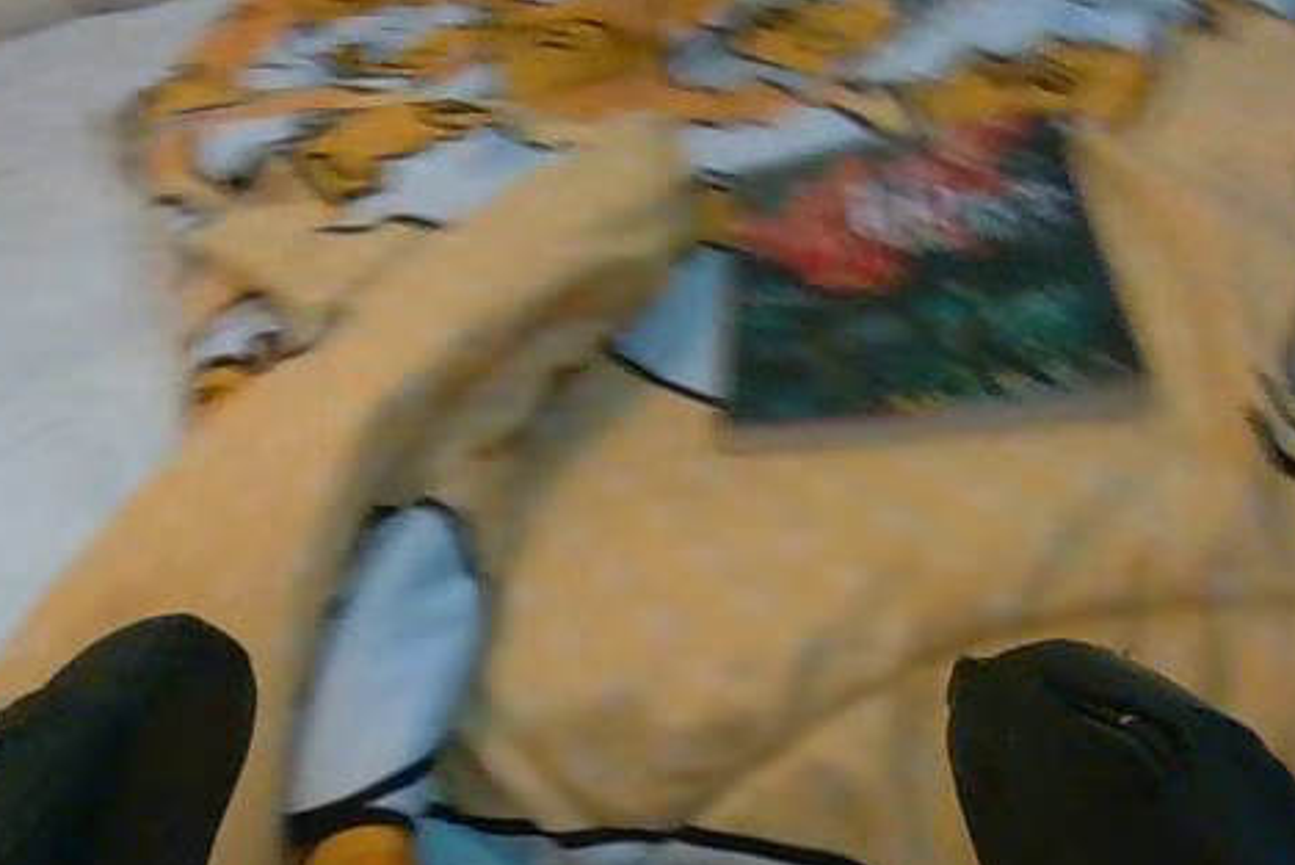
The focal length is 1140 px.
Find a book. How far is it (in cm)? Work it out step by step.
Pixel: (923, 283)
Opposite edges: (735, 297), (1106, 262)
Size in pixels = √((1106 - 735)² + (297 - 262)²) = 373 px
Real size ≈ 13.8 cm
Distance from the camera = focal length · real size / size in pixels = 1140 · 13.8 / 373 = 42.2 cm
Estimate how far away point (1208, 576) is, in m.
0.336
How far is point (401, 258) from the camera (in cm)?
46.1
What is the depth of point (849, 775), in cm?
34.4
